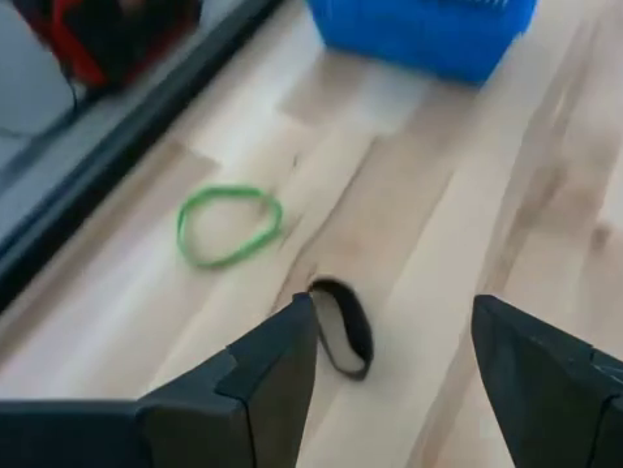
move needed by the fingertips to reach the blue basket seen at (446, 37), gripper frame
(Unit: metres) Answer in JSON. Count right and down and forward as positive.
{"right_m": 0.044, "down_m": -0.084, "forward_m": 0.193}
